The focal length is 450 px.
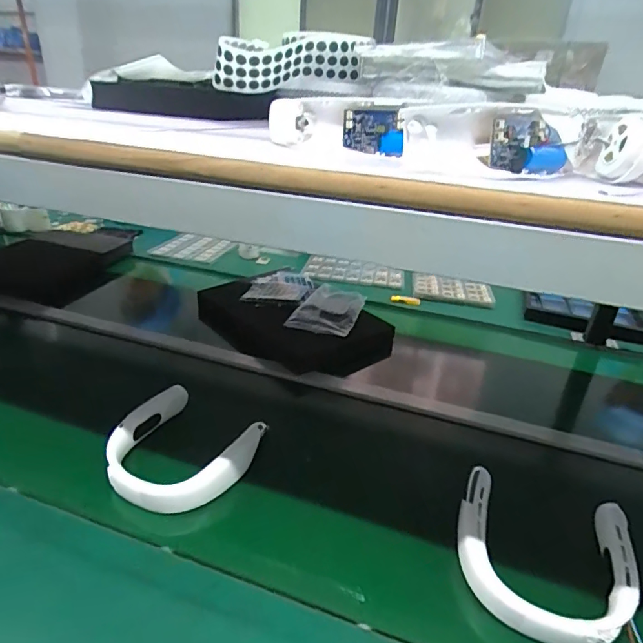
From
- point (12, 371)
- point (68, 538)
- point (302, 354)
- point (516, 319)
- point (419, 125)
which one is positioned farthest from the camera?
point (12, 371)

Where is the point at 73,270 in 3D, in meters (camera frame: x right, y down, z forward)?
(-0.738, -0.151, 1.354)

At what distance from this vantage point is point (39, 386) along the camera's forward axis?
5.936 feet

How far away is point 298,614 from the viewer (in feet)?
1.64

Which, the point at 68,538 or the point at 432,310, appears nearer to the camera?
the point at 68,538

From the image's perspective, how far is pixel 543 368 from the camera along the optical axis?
1235mm

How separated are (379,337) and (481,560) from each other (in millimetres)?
573

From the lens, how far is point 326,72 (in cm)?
94.9

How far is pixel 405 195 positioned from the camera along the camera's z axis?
29.5cm

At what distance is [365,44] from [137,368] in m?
1.33

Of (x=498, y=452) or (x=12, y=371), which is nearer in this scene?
(x=498, y=452)

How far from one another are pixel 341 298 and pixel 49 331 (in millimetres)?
1166

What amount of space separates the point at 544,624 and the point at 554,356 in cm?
87.2

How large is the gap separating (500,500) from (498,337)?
1.677ft

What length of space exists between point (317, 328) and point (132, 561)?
1.947 feet

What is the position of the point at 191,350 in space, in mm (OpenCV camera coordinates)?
(-280, 63, 977)

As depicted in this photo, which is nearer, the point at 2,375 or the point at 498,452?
the point at 498,452

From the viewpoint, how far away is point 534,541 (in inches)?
52.39

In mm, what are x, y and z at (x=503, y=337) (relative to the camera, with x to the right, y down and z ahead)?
(515, 46, 1282)

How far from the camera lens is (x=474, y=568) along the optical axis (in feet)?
1.75

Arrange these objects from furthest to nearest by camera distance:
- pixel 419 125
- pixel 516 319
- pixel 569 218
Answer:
pixel 516 319 → pixel 419 125 → pixel 569 218

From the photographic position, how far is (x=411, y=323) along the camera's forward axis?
1.28m

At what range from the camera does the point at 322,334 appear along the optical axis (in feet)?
3.30
